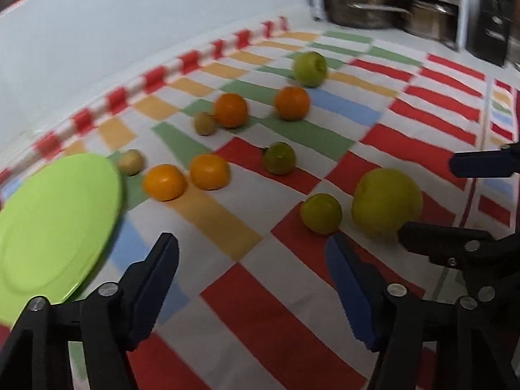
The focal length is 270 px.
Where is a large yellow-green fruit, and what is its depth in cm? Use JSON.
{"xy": [388, 199], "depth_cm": 14.6}
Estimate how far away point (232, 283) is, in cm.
16.6
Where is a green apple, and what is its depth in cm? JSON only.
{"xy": [309, 64], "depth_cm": 32.1}
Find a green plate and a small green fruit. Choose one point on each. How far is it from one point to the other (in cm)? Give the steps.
Green plate: pixel (49, 237), depth ~ 21.1 cm
Small green fruit: pixel (280, 156), depth ~ 22.3 cm
Difference across the image ~ 24.8 cm
Depth difference = 22.3 - 21.1 = 1.2 cm
Total distance = sqrt(difference across the image**2 + depth difference**2) = sqrt(24.8**2 + 1.2**2) = 24.8 cm
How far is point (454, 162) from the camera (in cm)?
15.2
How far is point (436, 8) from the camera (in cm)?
42.9
